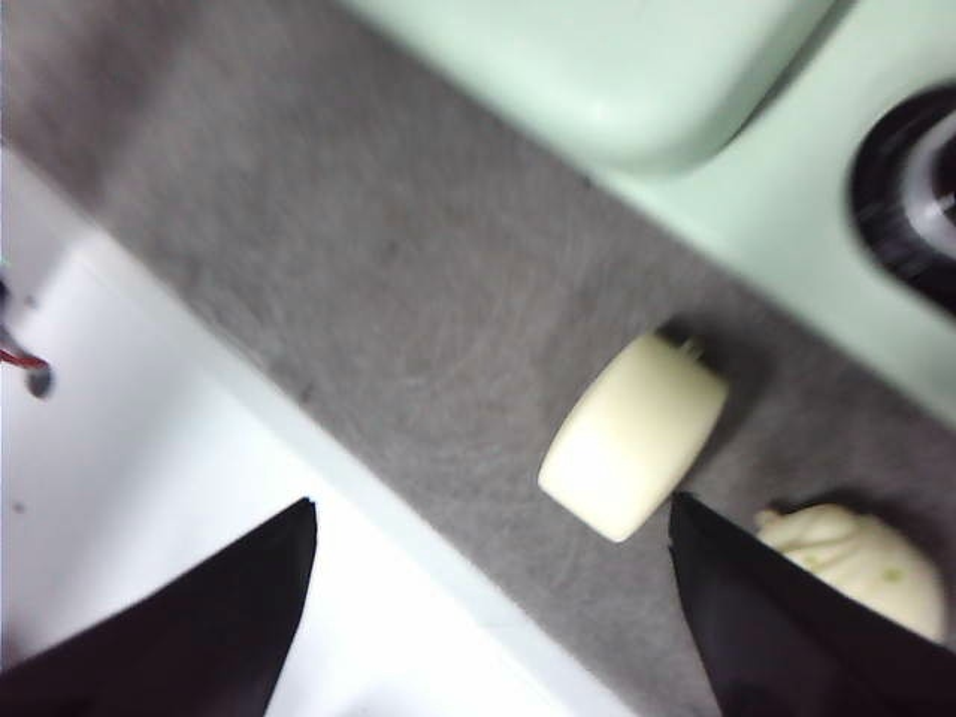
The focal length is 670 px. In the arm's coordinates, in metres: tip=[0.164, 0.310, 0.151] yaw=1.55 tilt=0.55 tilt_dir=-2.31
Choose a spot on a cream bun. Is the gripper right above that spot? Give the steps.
Cream bun: pixel (631, 433)
Where the gripper would land: (611, 452)
Offset right in the image ≈ 0.006 m
Offset up in the image ≈ 0.006 m
Image right, in the arm's axes = (cos(yaw), sin(yaw)) = (cos(1.55), sin(1.55)) = (0.021, 1.000)
Image up, in the arm's axes = (-sin(yaw), cos(yaw)) = (-1.000, 0.021)
Move = offset right × image right + offset up × image up = 0.006 × (0.021, 1.000) + 0.006 × (-1.000, 0.021) = (-0.006, 0.006) m
Goal = tip + move = (0.164, 0.310) + (-0.006, 0.006) = (0.158, 0.316) m
Length of the move = √((-0.006)² + 0.006²) = 0.008 m
Lined up (within 0.02 m)? 0.008 < 0.02, so yes
